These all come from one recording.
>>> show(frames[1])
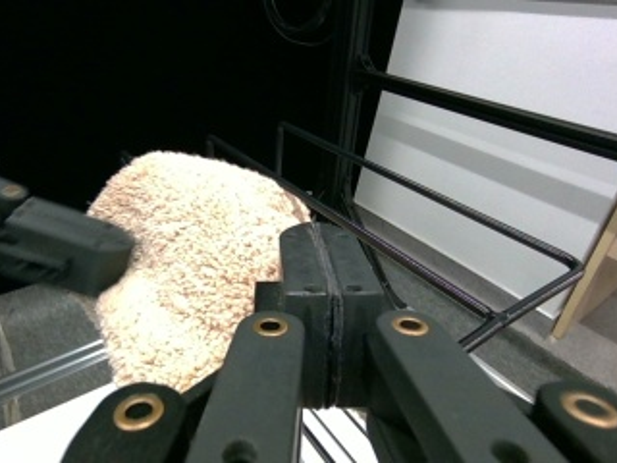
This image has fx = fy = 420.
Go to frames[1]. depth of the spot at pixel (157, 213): ~15.7 cm
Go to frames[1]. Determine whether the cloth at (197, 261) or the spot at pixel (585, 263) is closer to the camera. The cloth at (197, 261)
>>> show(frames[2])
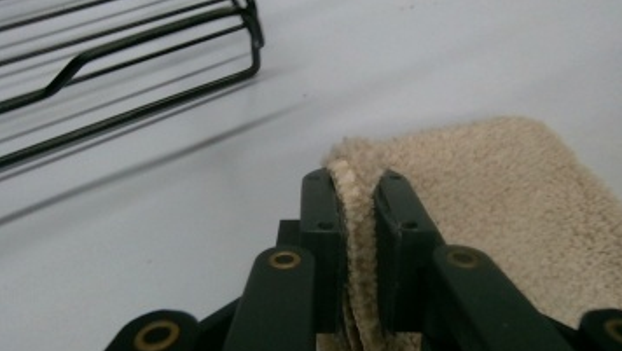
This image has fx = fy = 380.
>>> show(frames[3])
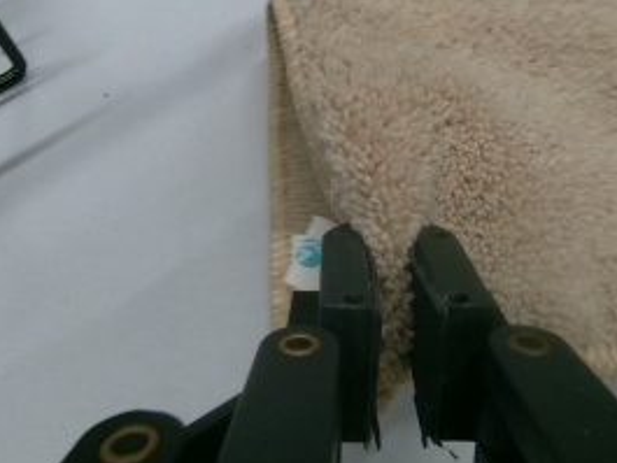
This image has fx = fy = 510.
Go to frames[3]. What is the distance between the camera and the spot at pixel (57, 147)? ~15.3 cm
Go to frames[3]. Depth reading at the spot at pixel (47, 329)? ~13.2 cm
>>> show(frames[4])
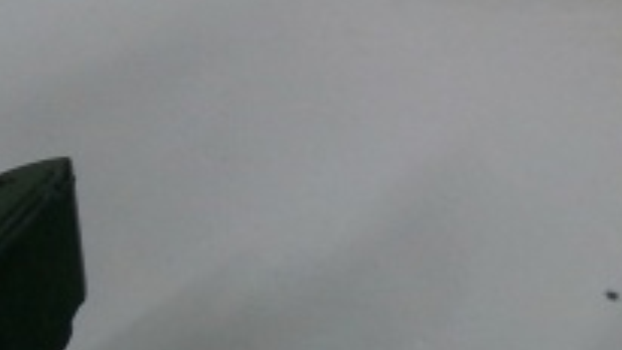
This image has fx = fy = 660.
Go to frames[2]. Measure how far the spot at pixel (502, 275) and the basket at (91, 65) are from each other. ~19.2 cm
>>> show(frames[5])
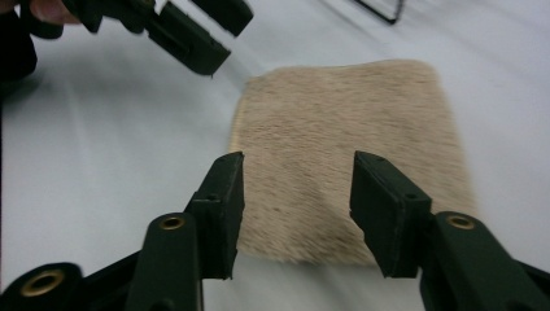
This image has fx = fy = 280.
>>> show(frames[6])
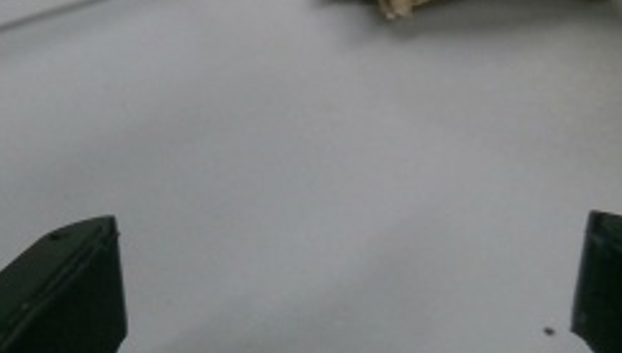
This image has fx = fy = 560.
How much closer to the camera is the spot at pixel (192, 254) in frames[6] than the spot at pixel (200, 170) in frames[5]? 4.0 cm
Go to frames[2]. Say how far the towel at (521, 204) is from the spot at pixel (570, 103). ~8.7 cm
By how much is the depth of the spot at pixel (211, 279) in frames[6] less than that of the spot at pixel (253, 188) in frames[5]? 2.6 cm
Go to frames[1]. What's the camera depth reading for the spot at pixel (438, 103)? ~106.0 cm
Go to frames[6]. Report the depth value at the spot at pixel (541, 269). ~14.9 cm
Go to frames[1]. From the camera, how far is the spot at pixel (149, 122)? ~113.1 cm
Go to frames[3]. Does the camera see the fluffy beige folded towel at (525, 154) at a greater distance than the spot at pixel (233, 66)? No
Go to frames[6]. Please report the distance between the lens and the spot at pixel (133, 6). ~19.3 cm
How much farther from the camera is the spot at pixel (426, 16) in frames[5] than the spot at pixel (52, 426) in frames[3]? 12.9 cm
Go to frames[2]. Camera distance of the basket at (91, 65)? ~17.9 cm
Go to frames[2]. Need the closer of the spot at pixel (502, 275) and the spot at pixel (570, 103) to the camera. The spot at pixel (502, 275)
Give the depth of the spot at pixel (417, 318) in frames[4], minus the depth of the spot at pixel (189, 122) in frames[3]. -2.4 cm
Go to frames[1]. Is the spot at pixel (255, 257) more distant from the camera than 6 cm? Yes
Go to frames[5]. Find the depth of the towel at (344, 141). ~17.2 cm
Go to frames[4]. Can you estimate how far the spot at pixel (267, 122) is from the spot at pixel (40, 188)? ~8.0 cm
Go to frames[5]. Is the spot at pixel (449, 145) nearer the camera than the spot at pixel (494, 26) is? Yes
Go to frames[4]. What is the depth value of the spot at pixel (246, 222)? ~14.1 cm
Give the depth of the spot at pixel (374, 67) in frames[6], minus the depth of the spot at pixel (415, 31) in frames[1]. -117.7 cm
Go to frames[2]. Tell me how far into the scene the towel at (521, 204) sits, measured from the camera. ~13.5 cm
